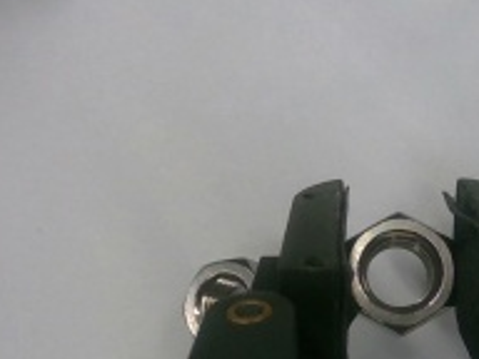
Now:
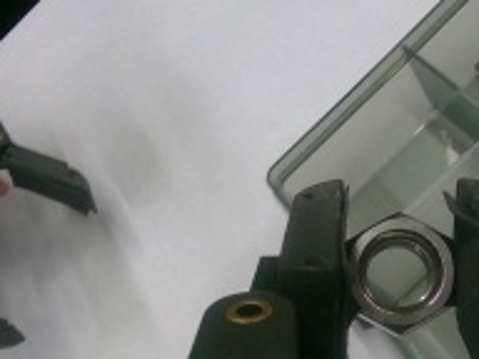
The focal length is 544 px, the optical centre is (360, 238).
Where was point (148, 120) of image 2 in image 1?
out of view
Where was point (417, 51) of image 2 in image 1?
out of view
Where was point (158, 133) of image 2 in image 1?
out of view
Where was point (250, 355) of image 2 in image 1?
on the gripper
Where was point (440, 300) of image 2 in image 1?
on the gripper
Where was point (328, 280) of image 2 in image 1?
on the gripper
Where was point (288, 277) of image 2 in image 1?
on the gripper
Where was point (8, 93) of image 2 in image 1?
out of view
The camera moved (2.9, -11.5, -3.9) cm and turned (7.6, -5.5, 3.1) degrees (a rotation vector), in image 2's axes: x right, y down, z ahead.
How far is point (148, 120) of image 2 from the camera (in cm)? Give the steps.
In image 1: out of view, so can't triangulate
Estimated depth ≈ 29.3 cm
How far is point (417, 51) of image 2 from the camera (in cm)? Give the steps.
In image 1: out of view, so can't triangulate
Estimated depth ≈ 18.5 cm
